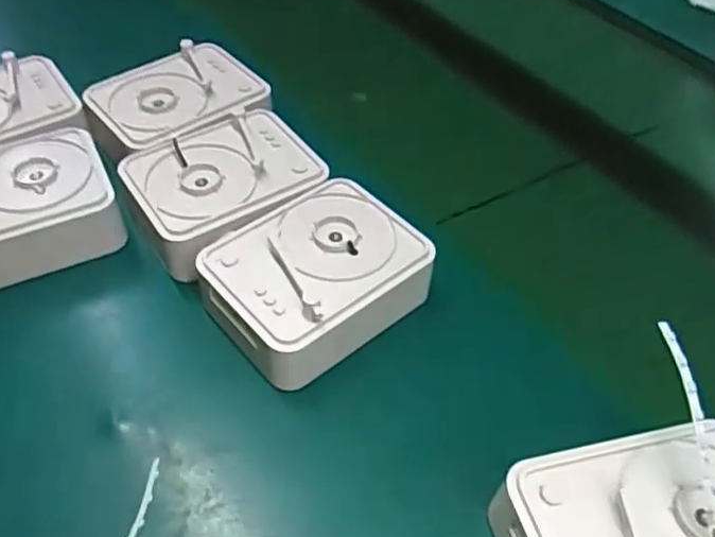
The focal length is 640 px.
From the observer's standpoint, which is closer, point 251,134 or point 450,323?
point 251,134

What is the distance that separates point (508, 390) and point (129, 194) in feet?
1.244

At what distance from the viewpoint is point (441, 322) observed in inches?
21.61

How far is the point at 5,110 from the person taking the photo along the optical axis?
46.8cm

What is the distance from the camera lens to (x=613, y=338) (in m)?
0.586

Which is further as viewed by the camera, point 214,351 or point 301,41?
point 301,41

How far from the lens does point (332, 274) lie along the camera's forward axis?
0.384 meters

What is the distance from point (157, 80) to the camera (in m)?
0.493

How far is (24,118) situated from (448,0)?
703 mm

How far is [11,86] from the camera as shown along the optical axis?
1.558 feet

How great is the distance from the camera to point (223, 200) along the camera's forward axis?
16.60 inches

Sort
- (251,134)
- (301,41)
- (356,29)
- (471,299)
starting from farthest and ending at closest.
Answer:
1. (301,41)
2. (356,29)
3. (471,299)
4. (251,134)

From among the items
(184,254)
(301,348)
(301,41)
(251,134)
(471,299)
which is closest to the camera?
(301,348)

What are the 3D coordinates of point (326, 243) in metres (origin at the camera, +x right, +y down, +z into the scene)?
(-0.020, -0.015, 0.398)

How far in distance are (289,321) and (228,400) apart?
24.6 cm

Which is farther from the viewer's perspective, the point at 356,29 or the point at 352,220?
the point at 356,29

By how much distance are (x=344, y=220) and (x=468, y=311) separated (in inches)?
7.68

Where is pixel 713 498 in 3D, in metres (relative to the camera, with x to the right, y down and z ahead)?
(0.160, 0.104, 0.299)

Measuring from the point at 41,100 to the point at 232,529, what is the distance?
0.414 metres

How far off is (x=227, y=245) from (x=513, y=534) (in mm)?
225

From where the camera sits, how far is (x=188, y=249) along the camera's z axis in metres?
0.399

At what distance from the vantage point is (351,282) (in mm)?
378

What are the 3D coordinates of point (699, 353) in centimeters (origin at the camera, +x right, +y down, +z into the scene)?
(29.4, 7.4, 57.2)
